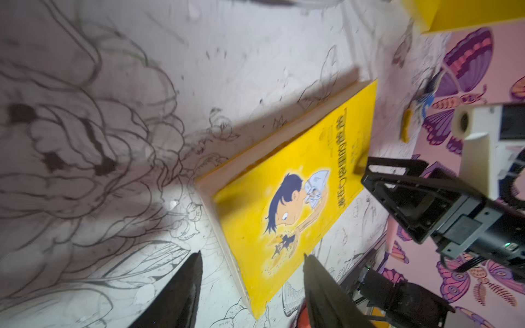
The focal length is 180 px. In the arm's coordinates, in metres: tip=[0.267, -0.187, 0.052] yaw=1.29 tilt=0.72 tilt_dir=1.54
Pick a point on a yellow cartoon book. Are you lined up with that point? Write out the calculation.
Yellow cartoon book: pixel (276, 196)
Where the gripper would land if it went straight down: (227, 243)
Offset right in the picture ≈ 0.043 m
Offset up in the picture ≈ 0.013 m
Picture right, in the arm's axes = (cos(yaw), sin(yaw)) = (cos(1.29), sin(1.29)) = (0.277, 0.961)
Picture up, in the arm's axes = (-sin(yaw), cos(yaw)) = (-0.961, 0.277)
Move = offset right × picture right + offset up × picture up = 0.043 × (0.277, 0.961) + 0.013 × (-0.961, 0.277) = (-0.001, 0.045) m
Goal = tip + move = (0.267, -0.187) + (-0.001, 0.045) = (0.266, -0.142) m
Length of the move = √((-0.001)² + 0.045²) = 0.045 m
Lined up (within 0.02 m)? 0.045 ≥ 0.02, so no
